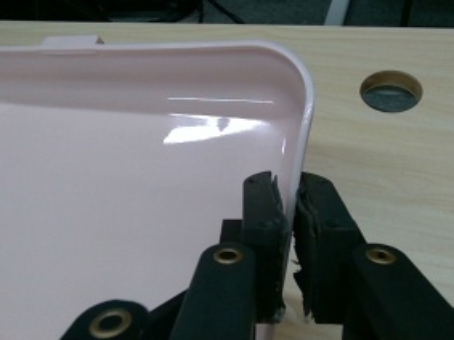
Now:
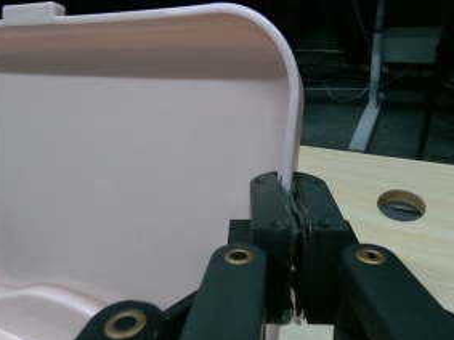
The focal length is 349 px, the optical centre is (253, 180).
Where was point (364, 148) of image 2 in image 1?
[342, 23]
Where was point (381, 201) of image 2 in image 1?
[364, 88]
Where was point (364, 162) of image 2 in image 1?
[343, 38]
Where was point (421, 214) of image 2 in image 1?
[416, 99]
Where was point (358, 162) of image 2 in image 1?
[335, 39]
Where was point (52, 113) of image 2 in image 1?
out of view
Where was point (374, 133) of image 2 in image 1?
[352, 6]
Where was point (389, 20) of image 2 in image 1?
out of view
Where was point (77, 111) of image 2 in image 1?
out of view
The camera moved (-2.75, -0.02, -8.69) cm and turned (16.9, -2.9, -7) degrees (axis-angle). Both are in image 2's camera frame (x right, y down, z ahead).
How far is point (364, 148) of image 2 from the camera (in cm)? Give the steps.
In image 1: (342, 23)
Lens distortion: small
With the camera's turn undone = (342, 23) rotated by (-16.9, 2.9, 7) degrees = (365, 146)
Shift in y = 146 - 148 = -2 px, too small to triangulate
Depth: about 145.2 cm
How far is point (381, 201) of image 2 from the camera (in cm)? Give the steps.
In image 1: (364, 88)
Lens distortion: small
With the camera's turn undone = (364, 88) rotated by (-16.9, 2.9, 7) degrees = (385, 207)
Shift in y = 207 - 201 = 6 px, too small to triangulate
Depth: about 39.8 cm
